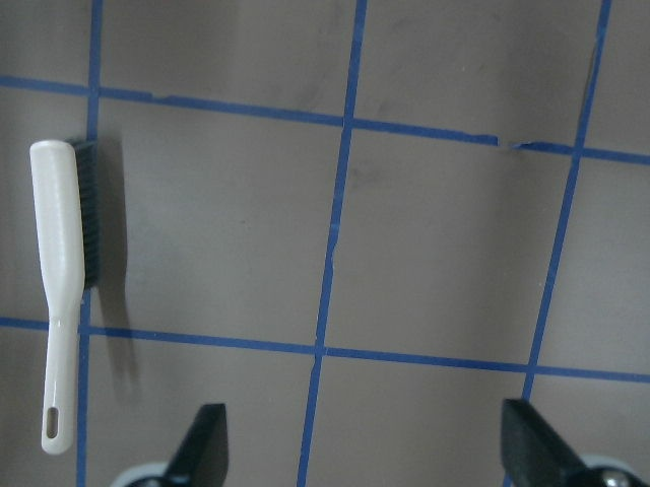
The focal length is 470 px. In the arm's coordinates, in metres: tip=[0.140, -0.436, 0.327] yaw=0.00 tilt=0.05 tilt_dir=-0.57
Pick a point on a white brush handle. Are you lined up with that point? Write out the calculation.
White brush handle: at (57, 205)
Where the gripper would land: (325, 261)
Gap right in the image ≈ -0.236 m
Gap up in the image ≈ 0.064 m
Image right, in the arm's axes = (cos(yaw), sin(yaw)) = (cos(0.00), sin(0.00)) = (1.000, 0.000)
Image up, in the arm's axes = (-sin(yaw), cos(yaw)) = (0.000, 1.000)
Move = gap right × image right + gap up × image up = -0.236 × (1.000, 0.000) + 0.064 × (0.000, 1.000) = (-0.236, 0.064) m
Goal = tip + move = (0.140, -0.436) + (-0.236, 0.064) = (-0.096, -0.372) m
Distance to move = √((-0.236)² + 0.064²) = 0.245 m
Lined up (within 0.02 m)? 0.245 ≥ 0.02, so no
